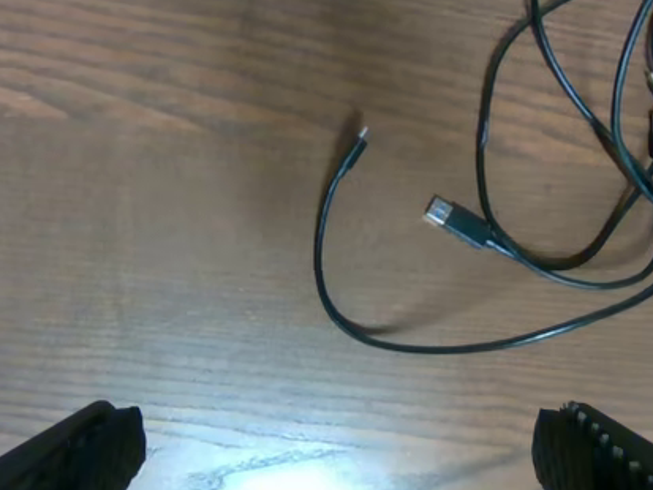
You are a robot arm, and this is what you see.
dist the plug at (454,218) to pixel (144,255)	7.2 in.
3D dist pixel (90,130) to pixel (298,199)	4.8 in.
pixel (90,130)/pixel (604,425) farther from lens	Pixel (90,130).
